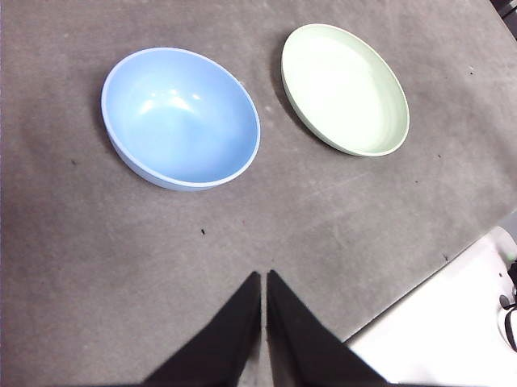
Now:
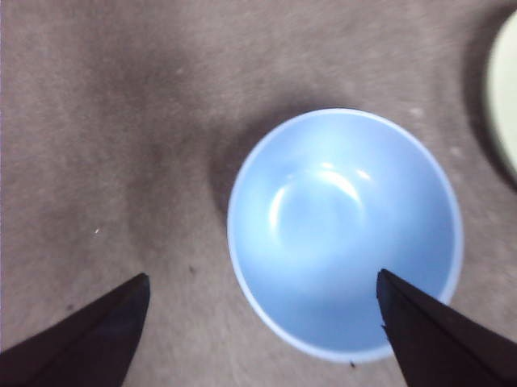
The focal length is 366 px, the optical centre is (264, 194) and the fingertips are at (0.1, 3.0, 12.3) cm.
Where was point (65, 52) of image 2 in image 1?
out of view
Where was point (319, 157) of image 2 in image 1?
[166, 83]
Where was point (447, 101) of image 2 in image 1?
[260, 80]
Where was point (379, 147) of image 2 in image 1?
[208, 80]
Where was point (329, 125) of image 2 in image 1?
[172, 59]
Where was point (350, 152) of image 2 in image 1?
[188, 82]
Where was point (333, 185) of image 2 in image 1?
[177, 106]
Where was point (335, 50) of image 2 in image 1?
[183, 39]
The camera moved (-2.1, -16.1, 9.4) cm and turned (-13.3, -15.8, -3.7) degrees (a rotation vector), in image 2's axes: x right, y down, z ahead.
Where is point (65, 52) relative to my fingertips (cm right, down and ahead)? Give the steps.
Match in image 1: out of view, so can't triangulate
Depth by eye ≈ 24.4 cm
Right of the camera ≈ -13.1 cm
Down from the camera ≈ -9.4 cm
Offset = (right, down, depth) - fingertips = (-13.1, -9.4, 24.4) - (0.1, 3.0, 12.3) = (-13.2, -12.4, 12.1) cm
Is that point where the fingertips would close? no
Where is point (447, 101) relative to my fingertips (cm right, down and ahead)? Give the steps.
Match in image 1: (260, 80)
Lens distortion: small
Without the rotation = (260, 80) rotated by (13.3, 15.8, 3.7) degrees = (381, -27)
Disparity in y = -27 - 101 = -128 px
Pixels from centre = -27 - 194 = -221 px
Depth = (focal length × move down - pixels from centre × move ahead) / disparity = (366 × (-16.1) - (-221) × 9.4) / (-128) = (-5892.6 - (-2077.4)) / (-128) = -3815.2 / (-128) = 29.8 cm
Right of the camera ≈ 14.7 cm
Down from the camera ≈ -7.5 cm
Offset = (right, down, depth) - fingertips = (14.7, -7.5, 29.8) - (0.1, 3.0, 12.3) = (14.6, -10.5, 17.5) cm
Is that point where the fingertips would close? no
